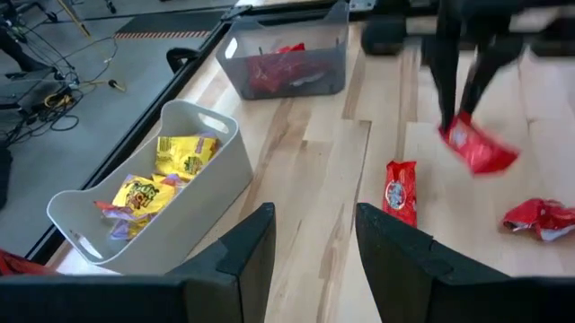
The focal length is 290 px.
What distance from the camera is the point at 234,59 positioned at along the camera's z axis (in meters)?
0.421

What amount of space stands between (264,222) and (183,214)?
229mm

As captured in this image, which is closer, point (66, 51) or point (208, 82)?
point (208, 82)

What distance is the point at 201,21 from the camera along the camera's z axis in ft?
9.808

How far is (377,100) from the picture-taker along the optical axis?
0.415m

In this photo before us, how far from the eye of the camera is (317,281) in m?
0.276

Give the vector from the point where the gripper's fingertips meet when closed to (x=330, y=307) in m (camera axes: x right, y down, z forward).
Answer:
(0.026, 0.109, 0.150)

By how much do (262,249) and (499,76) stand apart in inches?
17.78

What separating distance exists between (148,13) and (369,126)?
4.017 meters

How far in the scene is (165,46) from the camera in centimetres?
280.5

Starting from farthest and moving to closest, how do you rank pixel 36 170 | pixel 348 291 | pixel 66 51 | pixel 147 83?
pixel 66 51
pixel 147 83
pixel 36 170
pixel 348 291

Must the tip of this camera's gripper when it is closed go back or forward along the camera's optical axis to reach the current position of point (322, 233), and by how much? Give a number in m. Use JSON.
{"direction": "forward", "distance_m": 0.196}

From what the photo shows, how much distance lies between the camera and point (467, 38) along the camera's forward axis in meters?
0.249

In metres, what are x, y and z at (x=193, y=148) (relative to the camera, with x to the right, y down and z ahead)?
(-0.122, -0.020, 0.370)

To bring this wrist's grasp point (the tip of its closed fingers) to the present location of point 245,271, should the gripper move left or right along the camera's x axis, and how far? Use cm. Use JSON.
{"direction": "left", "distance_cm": 2.0}

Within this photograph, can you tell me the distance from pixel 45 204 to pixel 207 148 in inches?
78.40

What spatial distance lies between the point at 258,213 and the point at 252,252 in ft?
0.087

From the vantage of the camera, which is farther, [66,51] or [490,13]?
[66,51]

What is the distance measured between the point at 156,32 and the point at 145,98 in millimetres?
1225

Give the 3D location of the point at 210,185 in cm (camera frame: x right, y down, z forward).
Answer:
(-8.4, 2.2, 30.7)

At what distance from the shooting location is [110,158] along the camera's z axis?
438 millimetres

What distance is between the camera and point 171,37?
2.903 meters

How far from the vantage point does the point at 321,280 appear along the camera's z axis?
276 millimetres

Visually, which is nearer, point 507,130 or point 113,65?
point 507,130

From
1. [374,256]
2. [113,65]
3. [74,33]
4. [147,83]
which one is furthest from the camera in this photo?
[74,33]

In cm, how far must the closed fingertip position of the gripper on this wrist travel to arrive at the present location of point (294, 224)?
21.5

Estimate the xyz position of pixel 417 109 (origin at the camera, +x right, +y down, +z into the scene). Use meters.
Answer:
(0.170, -0.073, 0.387)
